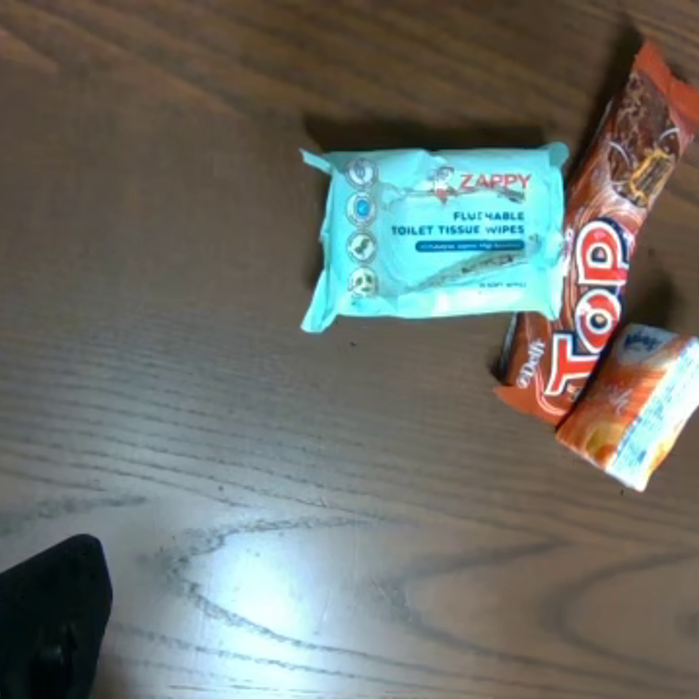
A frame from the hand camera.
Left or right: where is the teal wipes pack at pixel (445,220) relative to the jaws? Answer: right
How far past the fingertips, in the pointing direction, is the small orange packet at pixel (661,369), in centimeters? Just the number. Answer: 18.2
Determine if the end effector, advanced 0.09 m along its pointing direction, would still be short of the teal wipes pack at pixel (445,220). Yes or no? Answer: Yes.
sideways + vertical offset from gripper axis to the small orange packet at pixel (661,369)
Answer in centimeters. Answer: right 11.6, then down 6.1
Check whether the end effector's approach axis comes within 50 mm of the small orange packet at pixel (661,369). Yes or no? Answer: No.
